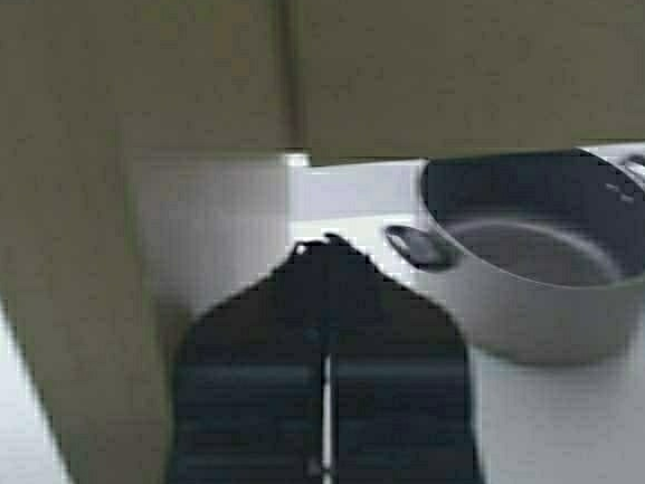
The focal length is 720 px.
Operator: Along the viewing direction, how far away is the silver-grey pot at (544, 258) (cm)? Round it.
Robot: 89 cm
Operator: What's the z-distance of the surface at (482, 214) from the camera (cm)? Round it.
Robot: 94 cm
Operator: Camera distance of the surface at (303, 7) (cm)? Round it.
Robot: 48 cm
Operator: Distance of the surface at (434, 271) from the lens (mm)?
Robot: 770 mm
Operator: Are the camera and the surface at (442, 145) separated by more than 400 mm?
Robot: yes
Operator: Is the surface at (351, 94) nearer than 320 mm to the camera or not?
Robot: no
